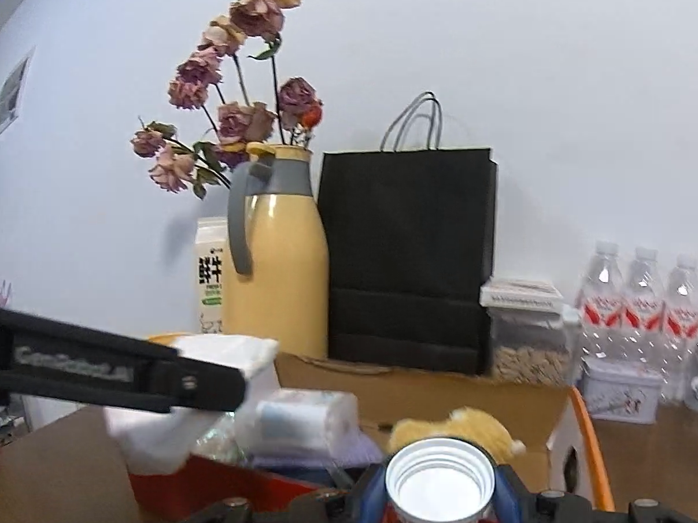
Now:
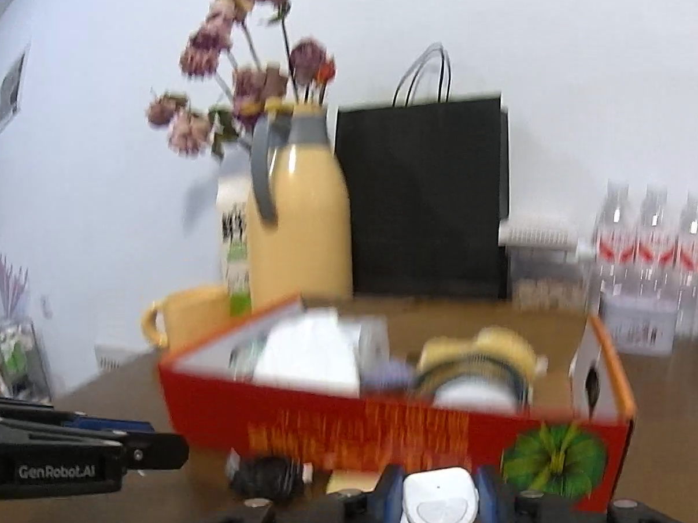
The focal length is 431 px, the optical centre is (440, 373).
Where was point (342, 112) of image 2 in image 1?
[327, 157]
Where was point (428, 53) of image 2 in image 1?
[418, 102]
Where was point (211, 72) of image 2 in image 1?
[199, 105]
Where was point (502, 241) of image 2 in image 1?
[484, 302]
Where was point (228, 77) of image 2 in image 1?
[214, 112]
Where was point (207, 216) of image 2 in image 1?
[186, 256]
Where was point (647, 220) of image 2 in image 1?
[634, 283]
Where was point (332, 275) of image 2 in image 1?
[307, 332]
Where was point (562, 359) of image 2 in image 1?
[540, 437]
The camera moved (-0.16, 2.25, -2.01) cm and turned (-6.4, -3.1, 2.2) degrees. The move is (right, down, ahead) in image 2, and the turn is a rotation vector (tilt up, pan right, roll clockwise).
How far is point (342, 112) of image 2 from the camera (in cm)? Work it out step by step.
Same point in image 1: (327, 157)
Lens distortion: too large to triangulate
Depth ≈ 54.3 cm
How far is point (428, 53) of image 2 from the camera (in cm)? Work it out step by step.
Same point in image 1: (418, 102)
Lens distortion: too large to triangulate
Depth ≈ 56.1 cm
